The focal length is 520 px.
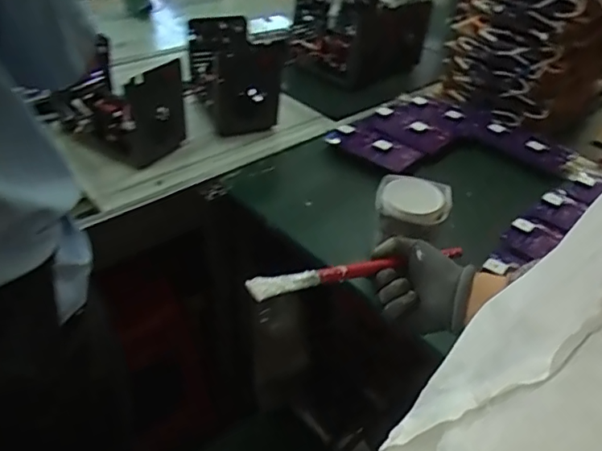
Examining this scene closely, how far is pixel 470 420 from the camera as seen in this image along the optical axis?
26.6 cm

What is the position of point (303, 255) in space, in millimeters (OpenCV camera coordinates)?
(5, 68, 1188)

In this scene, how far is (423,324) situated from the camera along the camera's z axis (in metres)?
0.517

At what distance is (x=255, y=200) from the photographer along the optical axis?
1.056 m

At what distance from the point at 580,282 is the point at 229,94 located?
0.952 m

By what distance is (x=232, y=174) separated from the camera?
1057mm

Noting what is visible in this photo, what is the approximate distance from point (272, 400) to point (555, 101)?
3.303 ft

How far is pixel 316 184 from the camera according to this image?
112.5 cm

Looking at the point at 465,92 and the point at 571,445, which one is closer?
the point at 571,445

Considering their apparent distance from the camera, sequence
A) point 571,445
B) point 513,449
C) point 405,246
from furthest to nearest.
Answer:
point 405,246
point 513,449
point 571,445

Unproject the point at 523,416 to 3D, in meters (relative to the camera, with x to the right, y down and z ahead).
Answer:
(0.094, 0.081, 0.222)

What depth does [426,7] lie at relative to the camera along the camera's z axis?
150.9cm

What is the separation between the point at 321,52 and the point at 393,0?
1.402ft

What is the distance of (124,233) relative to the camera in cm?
92.1

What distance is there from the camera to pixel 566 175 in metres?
1.139

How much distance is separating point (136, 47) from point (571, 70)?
1.078m

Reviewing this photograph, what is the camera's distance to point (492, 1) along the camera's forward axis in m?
1.221

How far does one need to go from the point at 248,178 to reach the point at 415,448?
810mm

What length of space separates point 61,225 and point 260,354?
86.3 cm

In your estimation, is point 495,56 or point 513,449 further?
point 495,56

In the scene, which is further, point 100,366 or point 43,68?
point 100,366

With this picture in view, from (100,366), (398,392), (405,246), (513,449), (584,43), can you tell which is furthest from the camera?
(398,392)

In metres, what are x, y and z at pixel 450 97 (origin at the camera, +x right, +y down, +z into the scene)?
(0.393, -0.336, 1.382)
